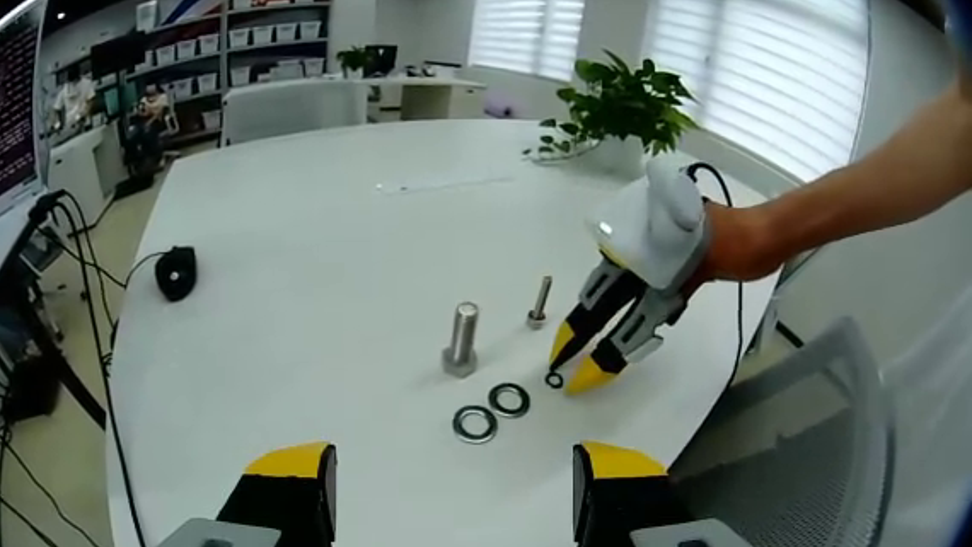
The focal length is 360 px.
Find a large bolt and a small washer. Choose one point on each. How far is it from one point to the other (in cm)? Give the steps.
Large bolt: at (457, 358), depth ≈ 30.8 cm
Small washer: at (466, 411), depth ≈ 28.4 cm
Difference in the image plane ≈ 4.1 cm
Depth difference = 30.8 - 28.4 = 2.4 cm
Distance = sqrt(difference in the image plane^2 + depth difference^2) = sqrt(4.1^2 + 2.4^2) = 4.8 cm
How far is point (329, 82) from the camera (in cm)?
96.6
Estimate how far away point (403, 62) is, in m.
4.244
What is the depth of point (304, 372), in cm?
30.0
